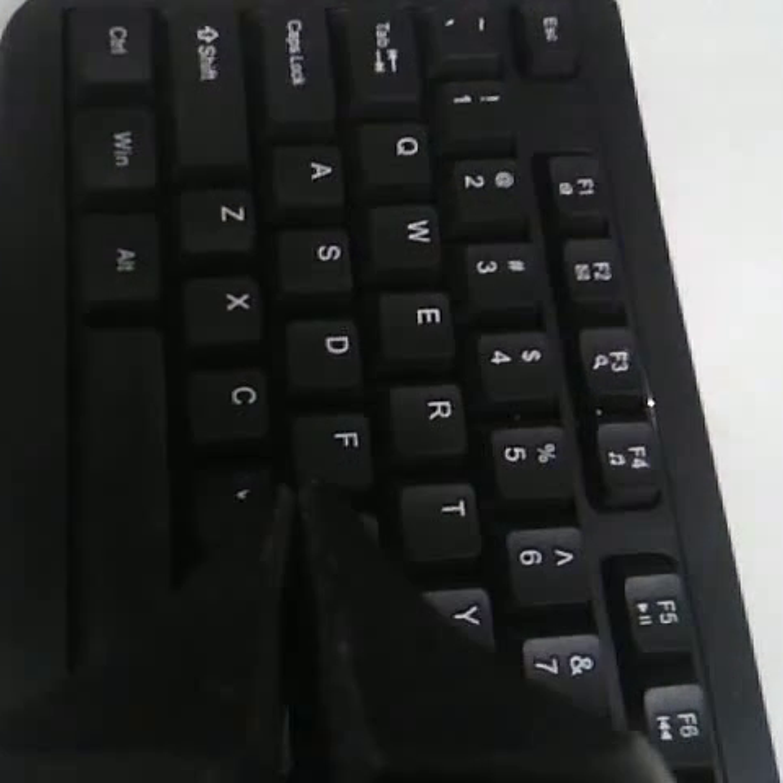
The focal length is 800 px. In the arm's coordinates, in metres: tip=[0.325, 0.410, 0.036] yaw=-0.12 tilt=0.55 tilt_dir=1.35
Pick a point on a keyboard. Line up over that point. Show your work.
Keyboard: at (335, 243)
Spot straight below the gripper: (280, 573)
Error right in the image ≈ 0.010 m
Error up in the image ≈ 0.064 m
Image right, in the arm's axes = (cos(yaw), sin(yaw)) = (cos(-0.12), sin(-0.12)) = (0.993, -0.120)
Image up, in the arm's axes = (-sin(yaw), cos(yaw)) = (0.120, 0.993)
Move = error right * image right + error up * image up = 0.010 * (0.993, -0.120) + 0.064 * (0.120, 0.993) = (0.018, 0.062) m
Goal = tip + move = (0.325, 0.410) + (0.018, 0.062) = (0.343, 0.472) m
Distance to move = sqrt(0.018^2 + 0.062^2) = 0.065 m
Lined up before the move (within 0.02 m)? 0.065 >= 0.02, so no
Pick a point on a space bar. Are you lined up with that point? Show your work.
Space bar: at (119, 571)
Spot straight below the gripper: (280, 573)
Error right in the image ≈ -0.028 m
Error up in the image ≈ 0.000 m
Image right, in the arm's axes = (cos(yaw), sin(yaw)) = (cos(-0.12), sin(-0.12)) = (0.993, -0.120)
Image up, in the arm's axes = (-sin(yaw), cos(yaw)) = (0.120, 0.993)
Move = error right * image right + error up * image up = -0.028 * (0.993, -0.120) + 0.000 * (0.120, 0.993) = (-0.028, 0.003) m
Goal = tip + move = (0.325, 0.410) + (-0.028, 0.003) = (0.297, 0.413) m
Distance to move = sqrt((-0.028)^2 + 0.003^2) = 0.028 m
Lined up (within 0.02 m)? 0.028 >= 0.02, so no
